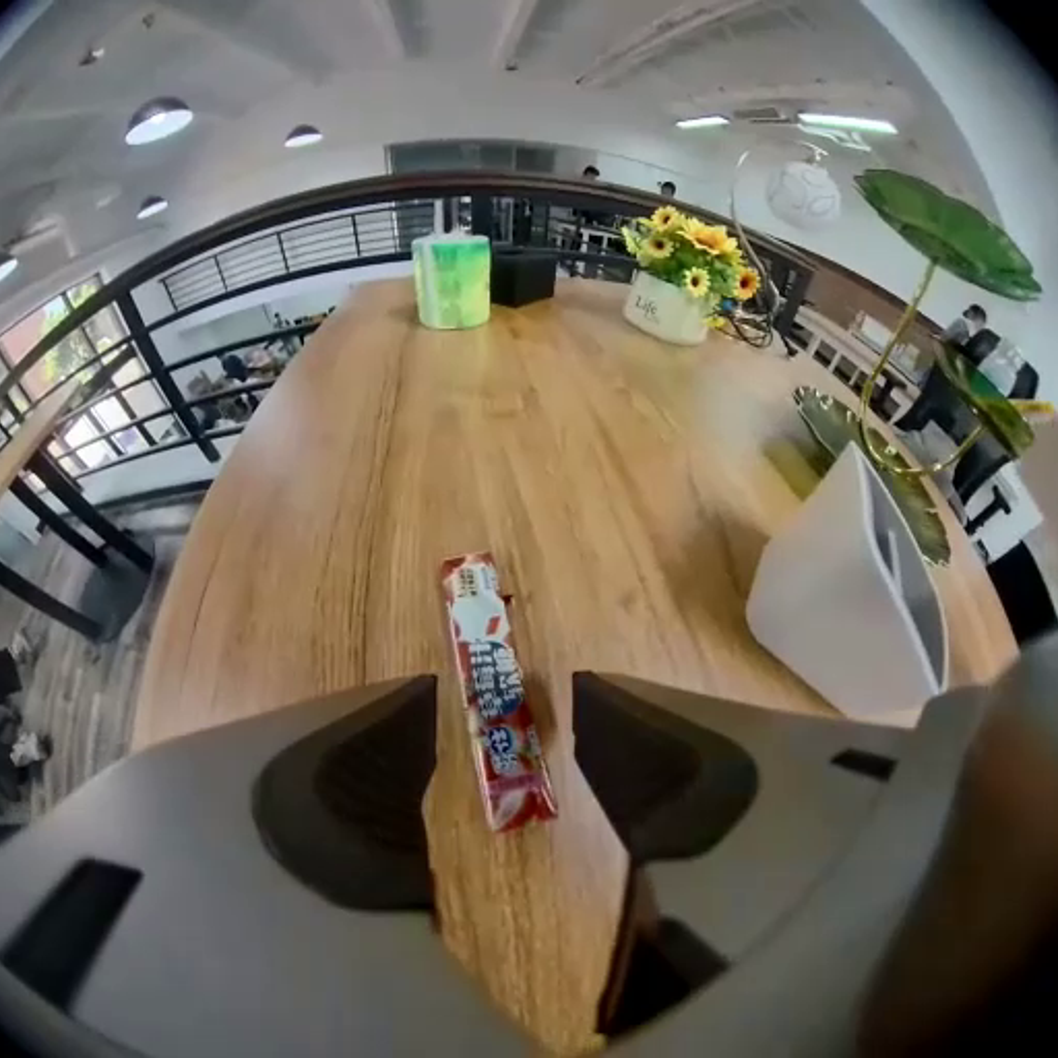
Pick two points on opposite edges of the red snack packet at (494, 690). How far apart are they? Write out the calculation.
Physical size ~ 2.4 cm
Edge pixels: (465, 697), (522, 684)
Apparent size = sqrt((522 - 465)**2 + (697 - 684)**2) = 58 px
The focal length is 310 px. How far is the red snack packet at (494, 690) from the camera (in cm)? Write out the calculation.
Depth = focal length * physical size / apparent size = 310 * 2.4 / 58 = 12.8 cm
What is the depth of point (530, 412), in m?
0.247
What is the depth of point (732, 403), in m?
0.284
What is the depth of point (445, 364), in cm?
29.3
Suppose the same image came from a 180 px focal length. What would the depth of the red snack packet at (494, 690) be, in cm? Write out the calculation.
Depth = focal length * physical size / apparent size = 180 * 2.4 / 58 = 7.4 cm
